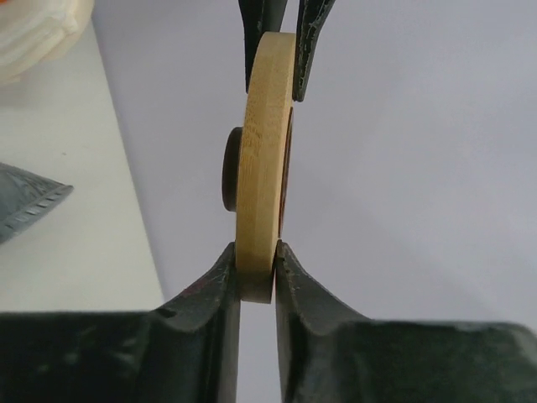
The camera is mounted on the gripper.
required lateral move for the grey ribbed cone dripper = left
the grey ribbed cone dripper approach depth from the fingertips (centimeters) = 13
